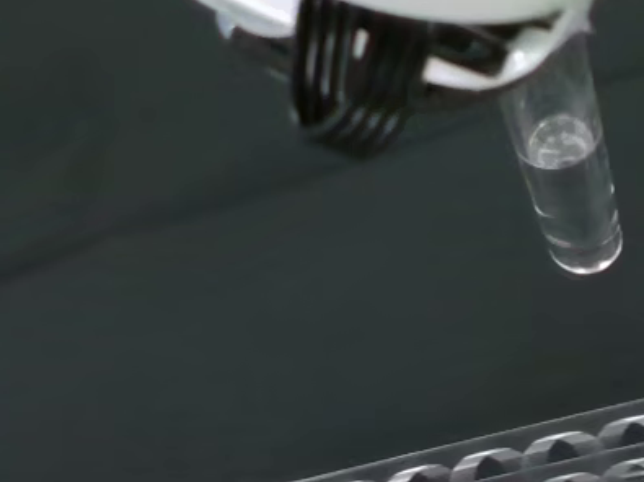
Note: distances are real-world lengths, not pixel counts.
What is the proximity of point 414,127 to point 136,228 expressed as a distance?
0.157 metres

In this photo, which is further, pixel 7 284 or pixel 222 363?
pixel 7 284

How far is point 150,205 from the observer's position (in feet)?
1.770

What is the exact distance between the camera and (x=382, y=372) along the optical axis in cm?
43.8

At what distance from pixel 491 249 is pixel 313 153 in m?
0.118

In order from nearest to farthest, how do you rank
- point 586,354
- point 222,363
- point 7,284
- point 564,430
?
point 564,430
point 586,354
point 222,363
point 7,284

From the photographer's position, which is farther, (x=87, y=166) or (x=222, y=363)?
(x=87, y=166)

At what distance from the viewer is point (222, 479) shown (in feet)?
1.411

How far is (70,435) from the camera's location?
46.7 cm

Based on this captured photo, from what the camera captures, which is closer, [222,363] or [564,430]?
[564,430]

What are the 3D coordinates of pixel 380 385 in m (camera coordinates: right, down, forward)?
(0.026, 0.064, 0.435)

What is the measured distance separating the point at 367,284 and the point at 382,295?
11mm

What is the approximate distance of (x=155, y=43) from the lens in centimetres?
61.8

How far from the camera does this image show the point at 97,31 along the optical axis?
642 millimetres

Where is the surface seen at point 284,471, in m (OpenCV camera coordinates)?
(-0.016, 0.099, 0.425)

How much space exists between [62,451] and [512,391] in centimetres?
20.9

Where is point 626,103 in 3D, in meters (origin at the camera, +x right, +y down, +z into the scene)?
(0.147, -0.067, 0.485)

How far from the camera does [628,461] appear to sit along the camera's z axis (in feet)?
1.138

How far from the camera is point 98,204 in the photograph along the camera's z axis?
55.1 centimetres

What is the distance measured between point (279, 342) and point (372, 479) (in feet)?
0.421

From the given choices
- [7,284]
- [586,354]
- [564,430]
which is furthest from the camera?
[7,284]

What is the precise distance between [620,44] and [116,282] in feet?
0.930

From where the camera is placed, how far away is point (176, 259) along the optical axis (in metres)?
0.512
